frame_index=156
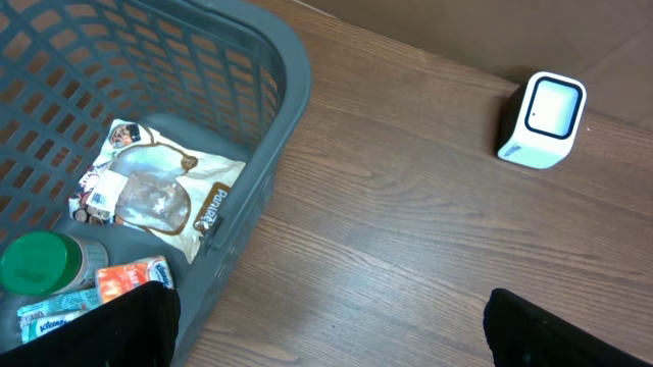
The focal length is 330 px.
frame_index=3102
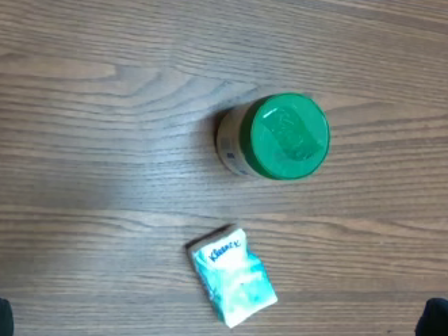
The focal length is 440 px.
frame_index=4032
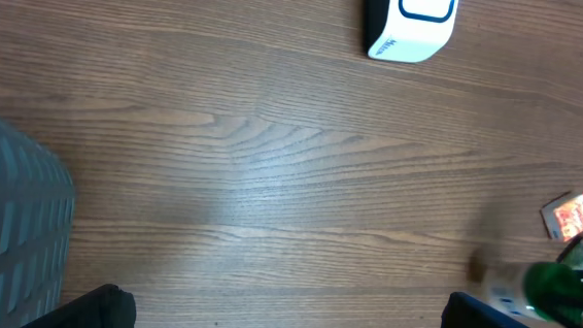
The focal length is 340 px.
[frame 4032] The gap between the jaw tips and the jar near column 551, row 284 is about 412 mm.
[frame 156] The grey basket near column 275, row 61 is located 206 mm from the end effector's fingertips.
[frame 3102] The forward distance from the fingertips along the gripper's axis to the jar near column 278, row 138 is 225 mm.
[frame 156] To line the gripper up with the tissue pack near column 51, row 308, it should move 323 mm left and 227 mm down.
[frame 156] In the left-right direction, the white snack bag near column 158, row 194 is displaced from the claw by 219 mm left.
